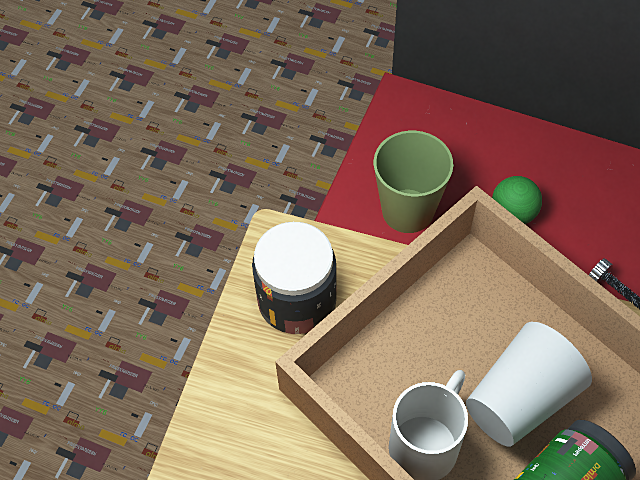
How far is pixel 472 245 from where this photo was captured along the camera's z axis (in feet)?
3.743

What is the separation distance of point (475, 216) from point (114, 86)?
5.086ft

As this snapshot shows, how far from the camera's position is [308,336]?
39.71 inches

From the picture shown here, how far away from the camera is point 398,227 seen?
114.5 centimetres

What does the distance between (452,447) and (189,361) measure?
123.0cm

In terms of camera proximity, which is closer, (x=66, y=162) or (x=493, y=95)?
(x=493, y=95)

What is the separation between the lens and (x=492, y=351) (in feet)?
3.526

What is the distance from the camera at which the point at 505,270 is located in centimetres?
112.4

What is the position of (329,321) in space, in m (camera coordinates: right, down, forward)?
(0.010, 0.083, 1.017)

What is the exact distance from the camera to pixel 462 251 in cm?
113.7

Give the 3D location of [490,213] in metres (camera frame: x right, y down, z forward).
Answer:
(0.186, -0.029, 1.084)

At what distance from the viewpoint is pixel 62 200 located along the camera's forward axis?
2296 mm

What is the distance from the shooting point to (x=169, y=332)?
2.124 m

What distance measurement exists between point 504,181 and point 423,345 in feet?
0.694

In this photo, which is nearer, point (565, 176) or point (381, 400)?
point (381, 400)

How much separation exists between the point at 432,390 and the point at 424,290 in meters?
0.170

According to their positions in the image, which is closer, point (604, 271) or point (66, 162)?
point (604, 271)
